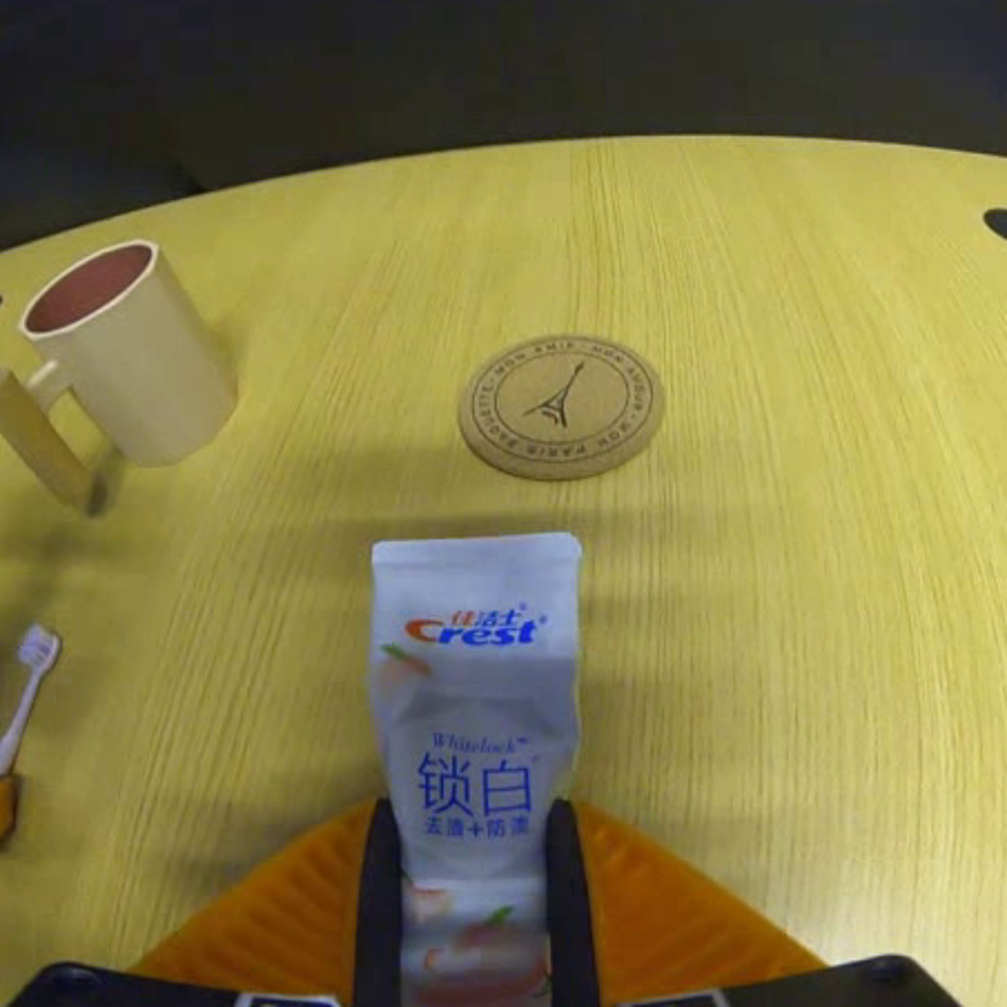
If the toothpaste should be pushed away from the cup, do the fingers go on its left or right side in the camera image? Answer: Left
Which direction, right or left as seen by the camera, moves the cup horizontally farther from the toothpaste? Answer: Left
